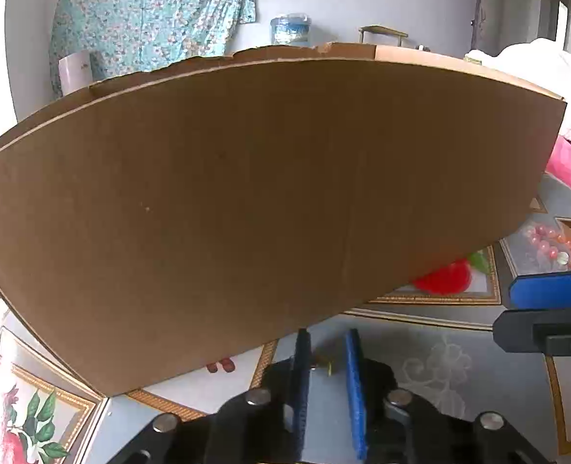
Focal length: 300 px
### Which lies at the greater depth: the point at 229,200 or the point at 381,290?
The farther one is the point at 381,290.

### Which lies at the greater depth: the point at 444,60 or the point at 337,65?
The farther one is the point at 444,60.

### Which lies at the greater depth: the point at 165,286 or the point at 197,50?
The farther one is the point at 197,50.

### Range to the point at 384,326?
13 cm, roughly.

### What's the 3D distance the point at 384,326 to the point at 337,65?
11 cm

